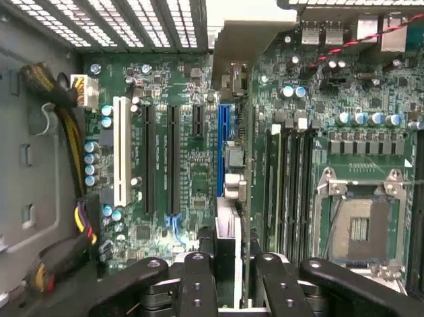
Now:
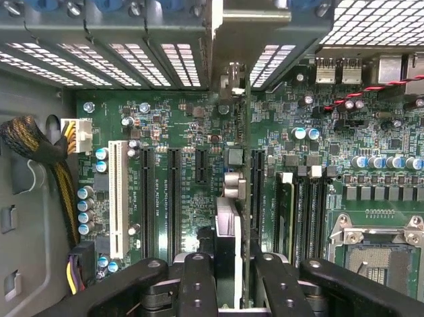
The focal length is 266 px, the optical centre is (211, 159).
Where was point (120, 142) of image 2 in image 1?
[124, 97]
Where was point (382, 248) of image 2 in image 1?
[364, 198]
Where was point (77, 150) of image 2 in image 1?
[85, 104]
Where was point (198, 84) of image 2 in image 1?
[196, 46]
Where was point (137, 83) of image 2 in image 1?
[140, 43]
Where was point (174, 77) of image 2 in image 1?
[174, 36]
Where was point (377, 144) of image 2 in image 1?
[359, 103]
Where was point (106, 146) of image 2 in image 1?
[111, 104]
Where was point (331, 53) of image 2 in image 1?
[314, 14]
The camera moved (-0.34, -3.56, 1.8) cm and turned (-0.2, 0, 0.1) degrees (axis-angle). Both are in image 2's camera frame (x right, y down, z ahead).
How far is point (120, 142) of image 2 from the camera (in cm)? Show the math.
Match in image 1: (124, 97)
Lens distortion: small
Corrected for the turn = (124, 97) rotated by (0.2, 0, -0.1) degrees = (124, 96)
Disparity in y = 96 - 142 = -46 px
Pixels from centre = 96 - 159 = -63 px
Depth = (focal length × move down - pixels from centre × move ahead) / disparity = (266 × (-3.56) - (-63) × 1.8) / (-46) = (-946.96 - (-113.4)) / (-46) = -833.56 / (-46) = 18.1 cm
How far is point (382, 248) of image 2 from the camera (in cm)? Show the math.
Match in image 1: (364, 198)
Lens distortion: small
Corrected for the turn = (364, 198) rotated by (0.2, 0, -0.1) degrees = (364, 197)
Disparity in y = 197 - 248 = -51 px
Pixels from centre = 197 - 159 = 38 px
Depth = (focal length × move down - pixels from centre × move ahead) / disparity = (266 × (-3.56) - 38 × 1.8) / (-51) = (-946.96 - 68.4) / (-51) = -1015.36 / (-51) = 19.9 cm
